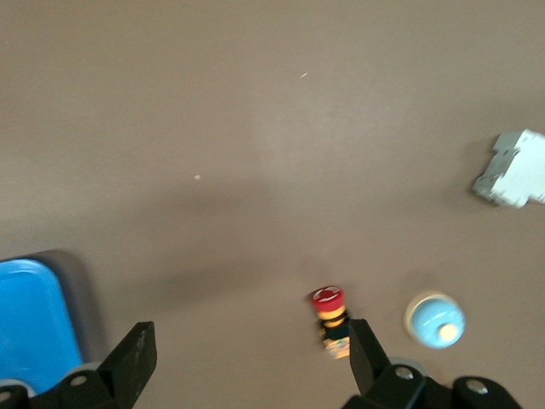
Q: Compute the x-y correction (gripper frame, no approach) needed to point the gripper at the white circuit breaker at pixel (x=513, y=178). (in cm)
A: right: 27.8 cm, up: 6.7 cm
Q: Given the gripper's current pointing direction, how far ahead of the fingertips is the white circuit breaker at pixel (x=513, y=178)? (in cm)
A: 20.4 cm
